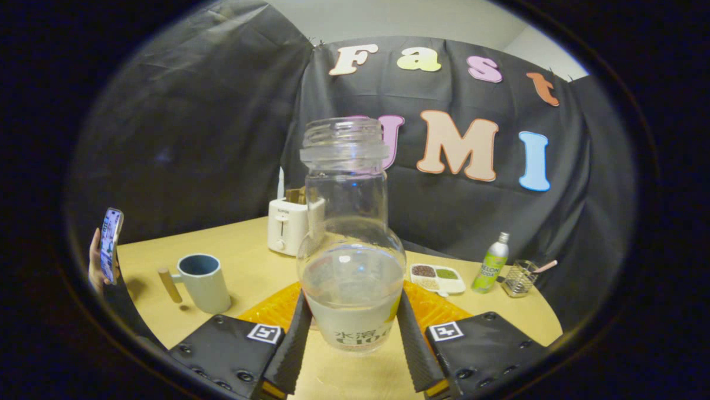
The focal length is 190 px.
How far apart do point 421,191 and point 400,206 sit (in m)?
0.127

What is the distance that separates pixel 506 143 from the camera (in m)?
0.629

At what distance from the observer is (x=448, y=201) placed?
767 millimetres

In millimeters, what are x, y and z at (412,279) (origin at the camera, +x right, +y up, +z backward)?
(151, -239, -452)

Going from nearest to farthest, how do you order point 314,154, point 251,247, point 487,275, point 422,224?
1. point 314,154
2. point 487,275
3. point 251,247
4. point 422,224

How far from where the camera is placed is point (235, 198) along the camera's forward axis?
0.996 m

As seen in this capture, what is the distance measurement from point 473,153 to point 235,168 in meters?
1.228

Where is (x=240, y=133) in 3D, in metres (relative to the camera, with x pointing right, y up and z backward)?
(-0.664, 0.444, -0.923)

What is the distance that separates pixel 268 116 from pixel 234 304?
122.4cm

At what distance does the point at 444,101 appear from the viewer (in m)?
0.749

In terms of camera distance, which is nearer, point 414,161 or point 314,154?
point 314,154

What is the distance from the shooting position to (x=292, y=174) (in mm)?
1140

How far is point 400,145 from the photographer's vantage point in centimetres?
86.0

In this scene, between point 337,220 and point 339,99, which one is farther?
point 339,99

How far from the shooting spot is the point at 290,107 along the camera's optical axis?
1231 mm

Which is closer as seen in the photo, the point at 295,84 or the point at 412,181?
the point at 412,181

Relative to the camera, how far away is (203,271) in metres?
0.270

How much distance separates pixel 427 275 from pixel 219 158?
112.0 cm

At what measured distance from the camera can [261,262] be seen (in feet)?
1.589

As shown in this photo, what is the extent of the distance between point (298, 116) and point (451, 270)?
1.318 metres

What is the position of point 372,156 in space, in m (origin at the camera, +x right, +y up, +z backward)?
(0.008, 0.023, -0.086)

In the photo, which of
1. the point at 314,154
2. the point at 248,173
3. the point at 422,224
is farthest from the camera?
the point at 248,173

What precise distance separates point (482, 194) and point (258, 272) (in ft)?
2.864
